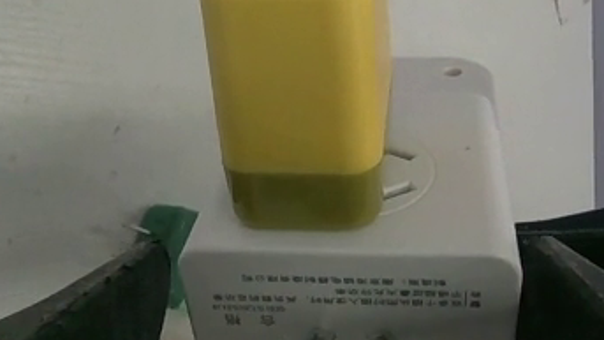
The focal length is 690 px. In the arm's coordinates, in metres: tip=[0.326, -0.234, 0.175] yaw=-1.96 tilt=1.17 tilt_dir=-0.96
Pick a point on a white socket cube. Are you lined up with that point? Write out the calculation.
White socket cube: at (349, 236)
Spot straight below the gripper: (2, 214)
Gap right in the picture: about -0.025 m, after correcting for the viewing angle (in raw pixels, the point is right of the landing spot)
Gap up in the picture: about 0.006 m, after correcting for the viewing angle (in raw pixels, the point is below the landing spot)
Picture right, in the arm's axes = (cos(yaw), sin(yaw)) = (cos(-1.96), sin(-1.96)) = (-0.379, -0.925)
Picture up, in the arm's axes = (-sin(yaw), cos(yaw)) = (0.925, -0.379)
Move = gap right * picture right + gap up * picture up = -0.025 * (-0.379, -0.925) + 0.006 * (0.925, -0.379) = (0.015, 0.021) m
Goal = tip + move = (0.326, -0.234) + (0.015, 0.021) = (0.341, -0.213) m
Length of the move = sqrt(0.015^2 + 0.021^2) = 0.026 m
Lined up (within 0.02 m)? 0.026 >= 0.02, so no
